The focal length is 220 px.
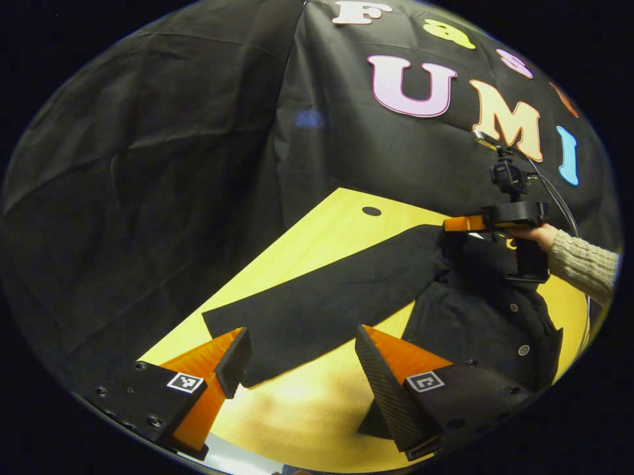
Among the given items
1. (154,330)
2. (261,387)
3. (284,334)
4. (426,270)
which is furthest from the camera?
(154,330)

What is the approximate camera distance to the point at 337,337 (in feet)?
0.729

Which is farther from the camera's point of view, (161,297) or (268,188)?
(268,188)

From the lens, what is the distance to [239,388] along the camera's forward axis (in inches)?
5.92

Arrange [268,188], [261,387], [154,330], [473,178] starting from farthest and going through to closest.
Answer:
[268,188]
[473,178]
[154,330]
[261,387]

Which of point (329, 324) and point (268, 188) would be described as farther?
point (268, 188)

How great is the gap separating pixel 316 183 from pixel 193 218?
504 mm

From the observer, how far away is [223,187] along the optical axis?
0.544 metres

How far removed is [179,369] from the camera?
65 mm

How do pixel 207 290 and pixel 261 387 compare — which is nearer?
pixel 261 387

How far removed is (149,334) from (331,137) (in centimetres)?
92.5

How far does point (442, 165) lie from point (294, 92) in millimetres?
641

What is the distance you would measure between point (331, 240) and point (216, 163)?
1.271 feet

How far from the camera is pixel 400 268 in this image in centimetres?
33.1

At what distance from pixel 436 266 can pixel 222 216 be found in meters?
0.571

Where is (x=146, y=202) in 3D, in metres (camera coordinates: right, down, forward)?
(-0.349, -0.084, 0.321)

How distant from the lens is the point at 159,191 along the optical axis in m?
0.345

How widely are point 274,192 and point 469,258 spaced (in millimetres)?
734

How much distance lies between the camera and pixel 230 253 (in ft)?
2.165

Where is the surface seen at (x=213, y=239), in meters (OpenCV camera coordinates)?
(-0.304, 0.007, 0.564)

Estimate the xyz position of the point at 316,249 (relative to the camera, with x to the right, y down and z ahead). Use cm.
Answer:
(-0.2, 2.5, 37.2)

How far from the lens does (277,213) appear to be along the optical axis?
0.879 meters

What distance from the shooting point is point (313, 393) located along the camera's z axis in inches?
6.20
